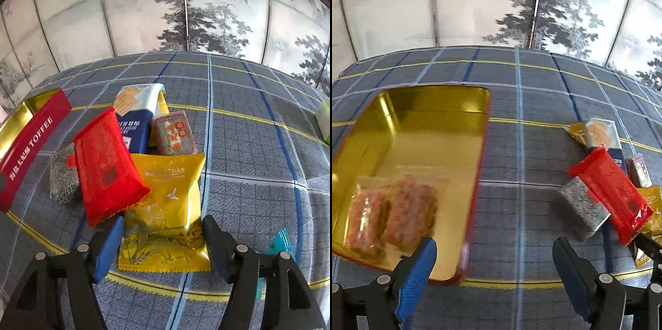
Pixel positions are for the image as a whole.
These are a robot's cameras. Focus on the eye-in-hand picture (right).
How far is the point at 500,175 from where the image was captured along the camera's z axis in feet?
0.740

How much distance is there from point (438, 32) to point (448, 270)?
1.074 meters

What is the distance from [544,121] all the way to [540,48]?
815 mm

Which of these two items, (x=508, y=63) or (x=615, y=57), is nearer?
(x=508, y=63)

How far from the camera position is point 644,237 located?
0.522ft

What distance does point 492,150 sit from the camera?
0.812ft

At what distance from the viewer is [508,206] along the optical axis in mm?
203

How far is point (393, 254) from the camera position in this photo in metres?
0.160

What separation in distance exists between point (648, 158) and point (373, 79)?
0.619m

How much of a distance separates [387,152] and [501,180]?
162mm

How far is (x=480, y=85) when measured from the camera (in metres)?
0.343

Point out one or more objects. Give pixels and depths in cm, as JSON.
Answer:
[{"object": "gold-lined red toffee tin", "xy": [433, 151], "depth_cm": 24.1}]

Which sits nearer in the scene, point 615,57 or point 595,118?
point 595,118

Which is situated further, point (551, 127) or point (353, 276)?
point (551, 127)

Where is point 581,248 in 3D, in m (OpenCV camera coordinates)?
(0.091, 0.087, 0.177)

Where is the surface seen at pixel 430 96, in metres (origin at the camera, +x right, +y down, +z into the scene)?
(-0.096, -0.103, 0.262)

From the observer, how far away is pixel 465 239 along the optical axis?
13.1cm

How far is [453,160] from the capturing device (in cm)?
23.4
